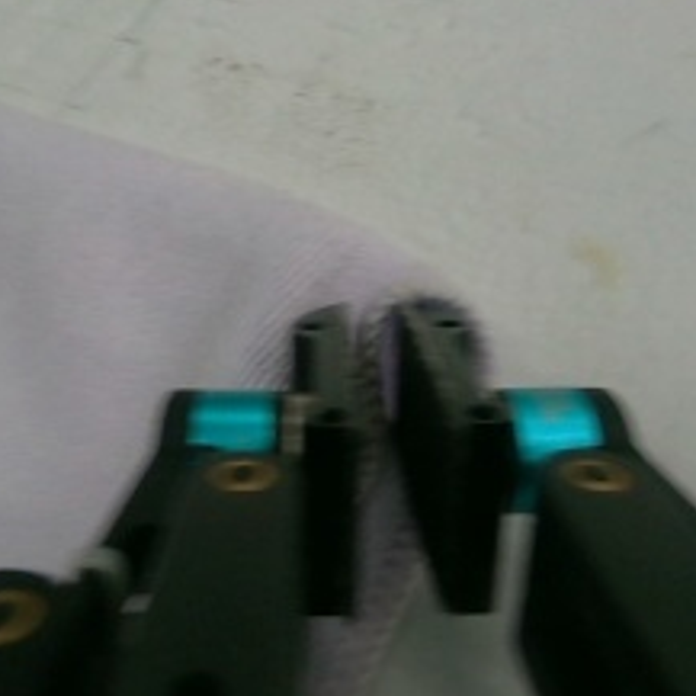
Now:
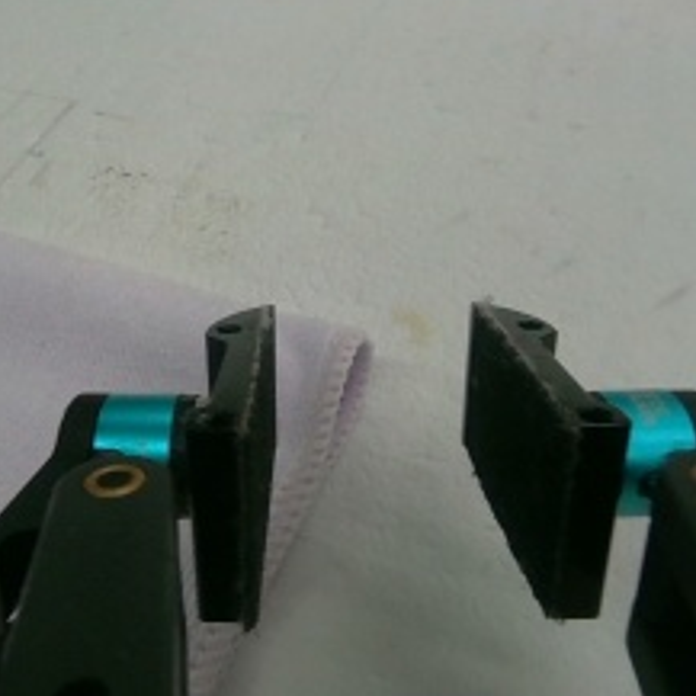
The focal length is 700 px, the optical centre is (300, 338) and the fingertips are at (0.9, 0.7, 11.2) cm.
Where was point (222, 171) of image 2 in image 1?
[351, 65]
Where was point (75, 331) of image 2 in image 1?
[171, 249]
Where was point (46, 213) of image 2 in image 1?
[144, 111]
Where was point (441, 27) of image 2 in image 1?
out of view
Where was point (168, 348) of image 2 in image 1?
[276, 269]
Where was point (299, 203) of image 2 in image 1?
[447, 106]
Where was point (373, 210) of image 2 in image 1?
[541, 116]
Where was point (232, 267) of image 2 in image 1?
[367, 182]
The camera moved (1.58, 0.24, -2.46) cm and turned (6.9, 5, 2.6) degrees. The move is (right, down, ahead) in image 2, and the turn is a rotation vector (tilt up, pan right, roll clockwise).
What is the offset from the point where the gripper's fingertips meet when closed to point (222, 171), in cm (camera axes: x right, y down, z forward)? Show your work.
Same point in image 1: (351, 65)
Lens distortion: small
Corrected for the turn = (351, 65) rotated by (-6.9, -5, -2.6) degrees = (279, 158)
Parallax in x = 279 - 222 = 57 px
Pixels from centre = 279 - 300 = -21 px
Depth = (focal length * move right - pixels from centre * move ahead) / parallax = (700 * 1.58 - (-21) * (-2.46)) / 57 = (1106 - 51.66) / 57 = 1054.34 / 57 = 18.5 cm
Right of the camera = (x - centre x) * depth / focal length = (222 - 300) * 18.5 / 700 = -2.1 cm
Down from the camera = (y - centre y) * depth / focal length = (171 - 338) * 18.5 / 700 = -4.4 cm
Offset = (right, down, depth) - fingertips = (-2.1, -4.4, 18.5) - (0.9, 0.7, 11.2) = (-3.0, -5.1, 7.3) cm
Would closing now pinch that exact spot? no
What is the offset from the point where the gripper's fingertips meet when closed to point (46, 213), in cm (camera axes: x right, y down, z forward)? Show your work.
Same point in image 1: (144, 111)
Lens distortion: small
Corrected for the turn = (144, 111) rotated by (-6.9, -5, -2.6) degrees = (76, 205)
Parallax in x = 76 - 46 = 30 px
Pixels from centre = 76 - 300 = -224 px
Depth = (focal length * move right - pixels from centre * move ahead) / parallax = (700 * 1.58 - (-224) * (-2.46)) / 30 = (1106 - 551.04) / 30 = 554.96 / 30 = 18.5 cm
Right of the camera = (x - centre x) * depth / focal length = (46 - 300) * 18.5 / 700 = -6.7 cm
Down from the camera = (y - centre y) * depth / focal length = (213 - 338) * 18.5 / 700 = -3.3 cm
Offset = (right, down, depth) - fingertips = (-6.7, -3.3, 18.5) - (0.9, 0.7, 11.2) = (-7.6, -4.0, 7.3) cm
Would closing now pinch that exact spot? no
